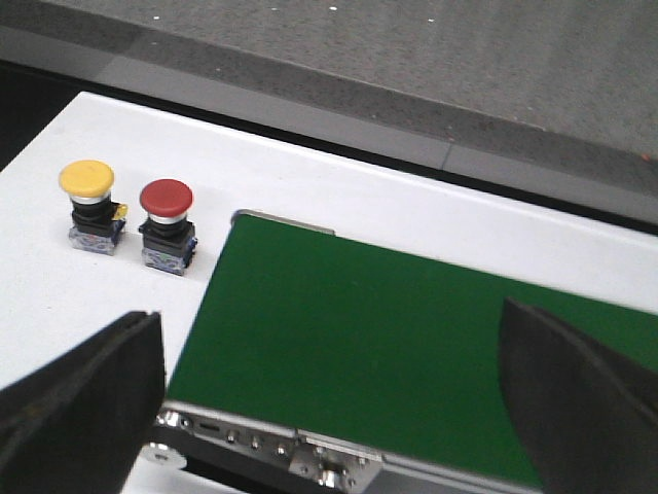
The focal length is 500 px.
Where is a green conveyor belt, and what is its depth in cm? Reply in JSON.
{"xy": [351, 340], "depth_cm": 33.2}
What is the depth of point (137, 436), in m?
0.093
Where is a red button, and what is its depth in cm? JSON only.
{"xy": [166, 198], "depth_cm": 37.7}
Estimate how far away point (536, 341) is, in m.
0.097
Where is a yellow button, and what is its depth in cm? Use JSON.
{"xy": [87, 177], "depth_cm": 37.8}
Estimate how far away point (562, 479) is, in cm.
8.4
